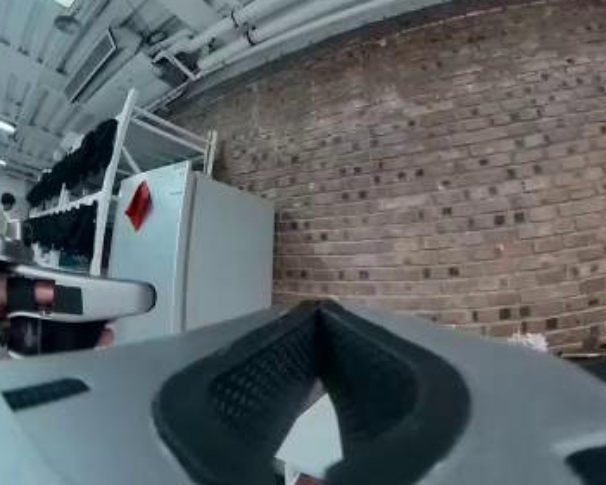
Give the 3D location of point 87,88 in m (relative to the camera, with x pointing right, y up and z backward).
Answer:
(-2.216, 1.373, -1.872)

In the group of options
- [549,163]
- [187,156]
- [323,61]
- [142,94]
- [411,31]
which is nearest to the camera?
[549,163]

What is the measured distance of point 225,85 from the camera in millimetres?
1727

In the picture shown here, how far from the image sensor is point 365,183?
1134 millimetres

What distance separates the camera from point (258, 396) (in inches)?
3.22

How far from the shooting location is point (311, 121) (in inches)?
51.12

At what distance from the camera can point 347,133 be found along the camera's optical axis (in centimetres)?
118.8

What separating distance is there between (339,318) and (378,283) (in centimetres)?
104.2

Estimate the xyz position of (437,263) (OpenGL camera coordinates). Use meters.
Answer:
(0.524, -0.100, -0.972)

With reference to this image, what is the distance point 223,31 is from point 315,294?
157.5 cm

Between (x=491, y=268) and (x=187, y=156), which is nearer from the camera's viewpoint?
(x=491, y=268)

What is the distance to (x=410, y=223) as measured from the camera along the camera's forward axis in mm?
1030

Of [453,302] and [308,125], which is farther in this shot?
[308,125]

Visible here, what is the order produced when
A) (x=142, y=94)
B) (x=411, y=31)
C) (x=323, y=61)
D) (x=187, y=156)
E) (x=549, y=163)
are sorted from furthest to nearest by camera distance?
1. (x=142, y=94)
2. (x=187, y=156)
3. (x=323, y=61)
4. (x=411, y=31)
5. (x=549, y=163)

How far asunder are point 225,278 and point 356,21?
158.3cm

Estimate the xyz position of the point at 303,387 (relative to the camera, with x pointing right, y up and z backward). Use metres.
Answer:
(0.000, -0.061, -0.108)

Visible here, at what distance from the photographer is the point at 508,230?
837 millimetres

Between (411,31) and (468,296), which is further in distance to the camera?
(411,31)

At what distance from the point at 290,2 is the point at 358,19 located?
1.409 ft

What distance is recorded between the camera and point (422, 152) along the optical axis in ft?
3.303

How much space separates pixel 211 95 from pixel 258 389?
2.220m

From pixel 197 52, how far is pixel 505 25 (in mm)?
2013

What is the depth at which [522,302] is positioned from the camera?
0.807m
